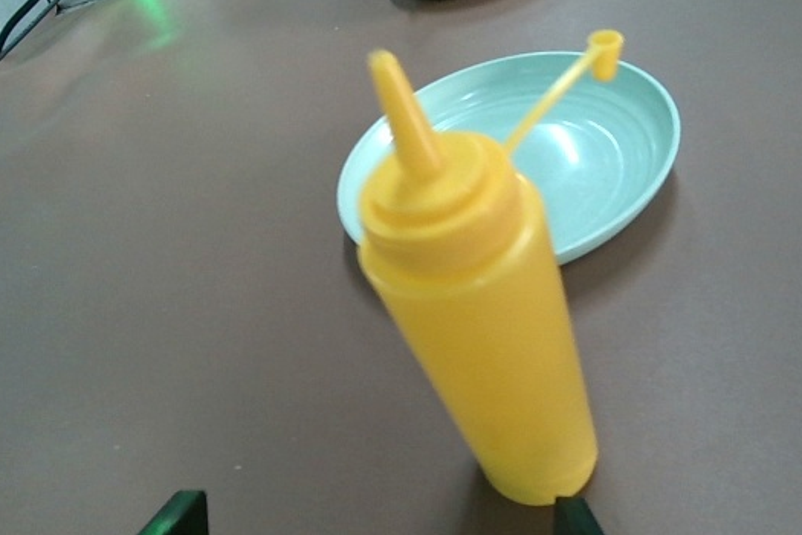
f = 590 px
What vertical direction in the picture is the bottle from the plate near (599, 153), up or down? Return JSON.

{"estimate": "down"}

Seen from the wrist camera, is moving the bottle toward the plate near (599, 153) a move to the right or to the left? Return JSON.

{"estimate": "right"}

The bottle is fixed in place. Closer to the camera or farther from it: which way does the plate near (599, 153) have to go to reach it? Return JSON.

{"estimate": "closer"}

